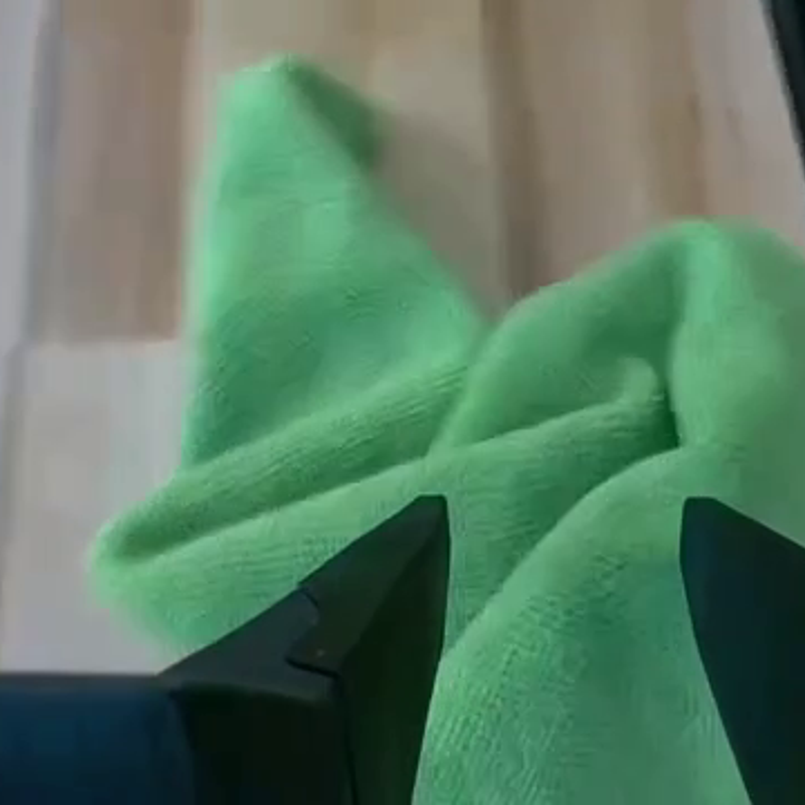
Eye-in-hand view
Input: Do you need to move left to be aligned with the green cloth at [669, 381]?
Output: No
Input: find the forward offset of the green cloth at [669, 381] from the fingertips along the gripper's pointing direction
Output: That'd be 5.0 centimetres.
